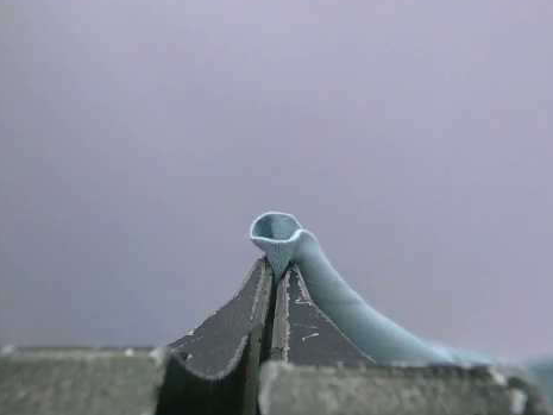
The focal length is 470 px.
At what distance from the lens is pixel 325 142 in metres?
0.728

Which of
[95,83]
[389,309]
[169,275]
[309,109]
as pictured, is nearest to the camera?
[95,83]

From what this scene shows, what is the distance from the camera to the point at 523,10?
27.40 inches

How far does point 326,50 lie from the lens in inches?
26.78

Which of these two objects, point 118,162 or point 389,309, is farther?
point 389,309

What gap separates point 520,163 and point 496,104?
0.395ft

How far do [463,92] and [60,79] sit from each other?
1.962 feet

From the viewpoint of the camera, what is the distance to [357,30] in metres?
0.676

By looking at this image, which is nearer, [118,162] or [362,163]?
[118,162]

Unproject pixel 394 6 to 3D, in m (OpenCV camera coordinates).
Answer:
(0.171, -0.291, 0.670)

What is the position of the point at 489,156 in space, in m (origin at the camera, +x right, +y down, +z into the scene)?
(0.362, -0.087, 0.774)

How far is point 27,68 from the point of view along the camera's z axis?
0.640 m

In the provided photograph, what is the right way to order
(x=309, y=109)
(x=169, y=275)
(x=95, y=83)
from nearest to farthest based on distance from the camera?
1. (x=95, y=83)
2. (x=309, y=109)
3. (x=169, y=275)

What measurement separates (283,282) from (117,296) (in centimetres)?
71.3

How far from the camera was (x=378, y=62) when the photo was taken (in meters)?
0.695

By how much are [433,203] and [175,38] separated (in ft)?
1.603

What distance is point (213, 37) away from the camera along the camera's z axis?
65.5 cm

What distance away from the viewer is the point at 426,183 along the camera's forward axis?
776 mm

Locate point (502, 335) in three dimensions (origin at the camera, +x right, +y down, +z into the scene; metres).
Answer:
(0.460, 0.261, 0.916)

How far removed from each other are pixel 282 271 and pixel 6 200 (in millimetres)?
691

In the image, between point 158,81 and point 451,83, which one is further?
point 451,83

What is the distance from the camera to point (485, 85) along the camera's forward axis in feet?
2.392
